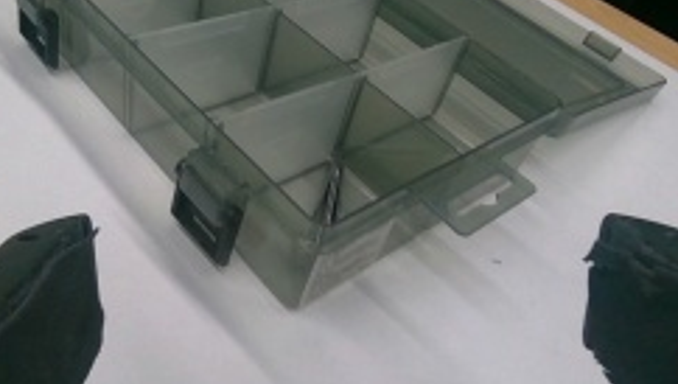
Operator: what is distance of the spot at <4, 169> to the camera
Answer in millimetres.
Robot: 199 millimetres
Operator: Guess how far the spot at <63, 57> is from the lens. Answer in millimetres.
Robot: 247 millimetres
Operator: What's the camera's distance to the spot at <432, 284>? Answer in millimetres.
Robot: 214 millimetres
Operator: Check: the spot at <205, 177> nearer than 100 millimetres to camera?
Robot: no
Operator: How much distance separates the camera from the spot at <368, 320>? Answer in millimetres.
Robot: 195 millimetres
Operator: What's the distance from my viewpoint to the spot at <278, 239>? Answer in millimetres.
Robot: 178 millimetres
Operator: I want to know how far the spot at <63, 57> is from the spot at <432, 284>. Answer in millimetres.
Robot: 175 millimetres
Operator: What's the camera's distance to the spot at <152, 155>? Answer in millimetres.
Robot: 217 millimetres
